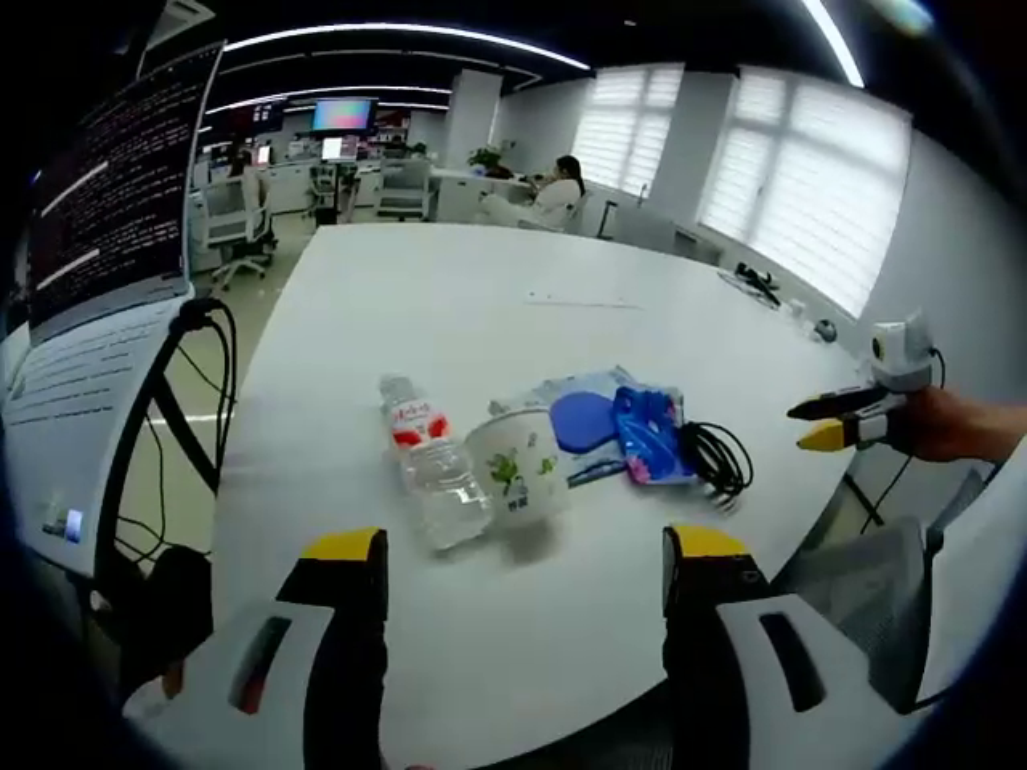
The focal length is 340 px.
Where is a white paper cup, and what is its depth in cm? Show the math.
Location: (515, 453)
Edges: (503, 416), (533, 522)
Span in pixels = sqrt((533 - 503)^2 + (522 - 416)^2) = 110 px
Physical span ≈ 8.2 cm
Distance = focal length * physical span / span in pixels = 340 * 8.2 / 110 = 25.3 cm
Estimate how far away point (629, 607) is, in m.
0.22
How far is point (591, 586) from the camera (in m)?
0.23
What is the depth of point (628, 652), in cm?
18.7
